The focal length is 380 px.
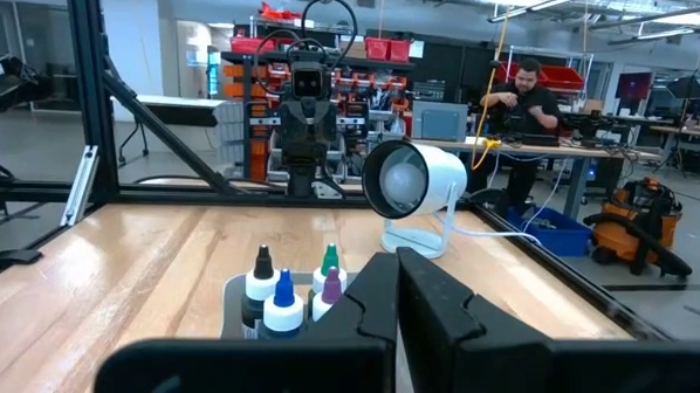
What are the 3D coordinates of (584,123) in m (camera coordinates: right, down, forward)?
(2.010, -0.626, 3.187)

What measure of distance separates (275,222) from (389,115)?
5.625 feet

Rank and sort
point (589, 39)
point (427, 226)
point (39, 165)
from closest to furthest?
point (427, 226) < point (39, 165) < point (589, 39)

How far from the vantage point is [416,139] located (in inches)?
91.31

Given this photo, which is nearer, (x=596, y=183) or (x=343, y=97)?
(x=343, y=97)

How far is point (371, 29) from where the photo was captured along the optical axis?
4.514 metres

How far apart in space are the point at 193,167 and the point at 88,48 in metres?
0.249

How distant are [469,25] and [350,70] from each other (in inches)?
120.15

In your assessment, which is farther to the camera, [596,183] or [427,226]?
[596,183]

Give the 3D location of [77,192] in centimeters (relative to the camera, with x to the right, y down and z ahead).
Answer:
(-44.7, -0.7, 63.1)

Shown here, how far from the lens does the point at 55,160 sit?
10.201 ft

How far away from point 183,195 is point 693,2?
6002 mm

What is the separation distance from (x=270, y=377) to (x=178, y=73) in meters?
5.001

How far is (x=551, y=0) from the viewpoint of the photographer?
4435 mm

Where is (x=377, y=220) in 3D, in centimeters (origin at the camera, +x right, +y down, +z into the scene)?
(5.2, 4.5, 71.5)

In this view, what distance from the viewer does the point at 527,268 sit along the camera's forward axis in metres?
0.558

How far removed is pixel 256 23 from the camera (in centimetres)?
339.3

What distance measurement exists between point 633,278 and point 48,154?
14.991ft

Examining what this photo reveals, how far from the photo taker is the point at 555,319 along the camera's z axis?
1.430ft

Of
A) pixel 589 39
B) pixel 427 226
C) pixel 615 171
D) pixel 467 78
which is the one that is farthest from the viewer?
pixel 589 39

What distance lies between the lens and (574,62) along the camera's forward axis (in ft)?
15.282

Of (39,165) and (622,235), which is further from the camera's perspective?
(39,165)

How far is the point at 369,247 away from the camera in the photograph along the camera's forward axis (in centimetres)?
59.7
